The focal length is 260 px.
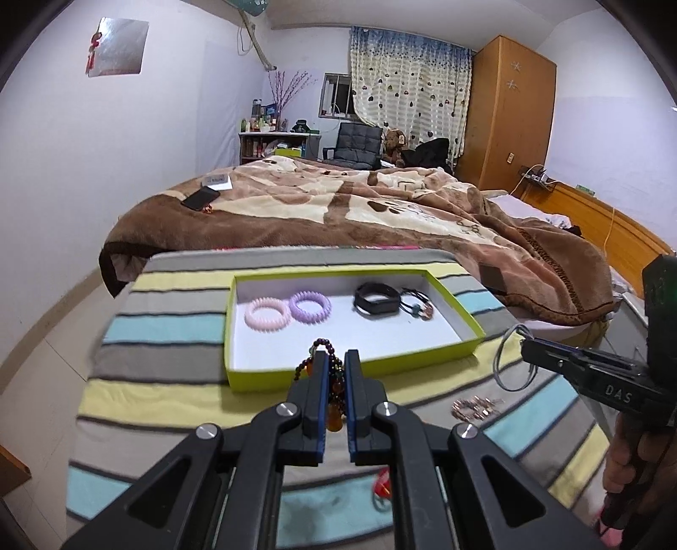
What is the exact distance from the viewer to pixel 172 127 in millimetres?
1259

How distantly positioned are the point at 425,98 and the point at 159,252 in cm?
268.1

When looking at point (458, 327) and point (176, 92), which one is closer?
point (458, 327)

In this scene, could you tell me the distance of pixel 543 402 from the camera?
0.217m

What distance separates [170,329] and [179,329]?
0.012 metres

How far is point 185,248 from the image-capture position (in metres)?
0.590

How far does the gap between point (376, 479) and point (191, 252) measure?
420mm

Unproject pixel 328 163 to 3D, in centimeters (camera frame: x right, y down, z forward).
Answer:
(-5.7, -108.7, 203.4)

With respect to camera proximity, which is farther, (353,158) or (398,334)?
(353,158)

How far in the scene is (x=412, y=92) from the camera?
1.948 metres

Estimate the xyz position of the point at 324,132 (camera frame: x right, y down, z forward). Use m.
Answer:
(-0.106, -1.661, 2.377)

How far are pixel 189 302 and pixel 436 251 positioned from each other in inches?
18.17

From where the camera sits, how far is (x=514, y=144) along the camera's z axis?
1406 millimetres

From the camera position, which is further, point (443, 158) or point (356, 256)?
point (443, 158)

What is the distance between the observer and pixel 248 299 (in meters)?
0.319

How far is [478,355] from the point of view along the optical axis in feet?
0.921

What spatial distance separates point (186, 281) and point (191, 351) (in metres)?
0.137

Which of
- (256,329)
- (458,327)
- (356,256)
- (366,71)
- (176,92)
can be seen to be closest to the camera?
(256,329)

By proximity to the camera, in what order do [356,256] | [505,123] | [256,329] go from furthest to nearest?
[505,123]
[356,256]
[256,329]

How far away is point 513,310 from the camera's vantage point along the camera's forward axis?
0.550 metres

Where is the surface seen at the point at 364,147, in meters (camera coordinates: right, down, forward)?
(0.295, -1.398, 2.267)

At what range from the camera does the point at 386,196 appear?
1.110m

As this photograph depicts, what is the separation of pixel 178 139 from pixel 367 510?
207.8 centimetres
